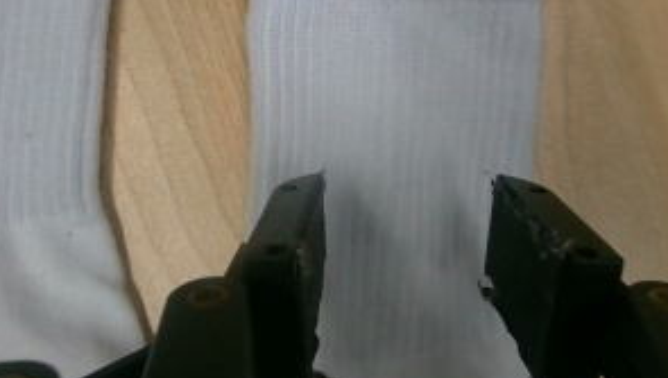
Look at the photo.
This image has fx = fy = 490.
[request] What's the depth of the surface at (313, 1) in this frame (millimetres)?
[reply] About 120 mm
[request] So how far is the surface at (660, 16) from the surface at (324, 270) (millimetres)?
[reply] About 106 mm
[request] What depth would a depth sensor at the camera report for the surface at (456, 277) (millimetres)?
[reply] About 121 mm
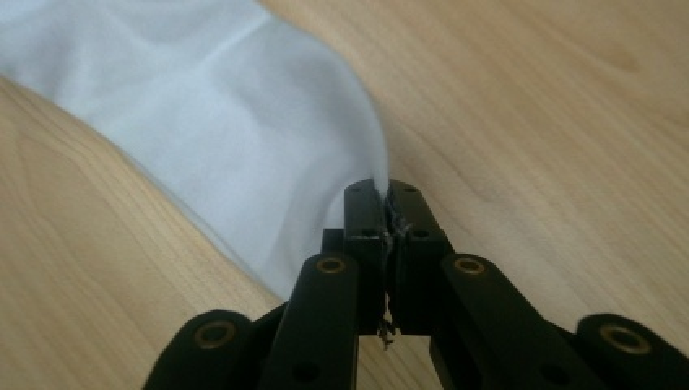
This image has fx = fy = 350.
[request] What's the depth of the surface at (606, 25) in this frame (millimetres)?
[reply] About 164 mm
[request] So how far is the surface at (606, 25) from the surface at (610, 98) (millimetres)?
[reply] About 36 mm
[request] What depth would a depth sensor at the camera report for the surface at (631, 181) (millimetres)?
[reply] About 155 mm
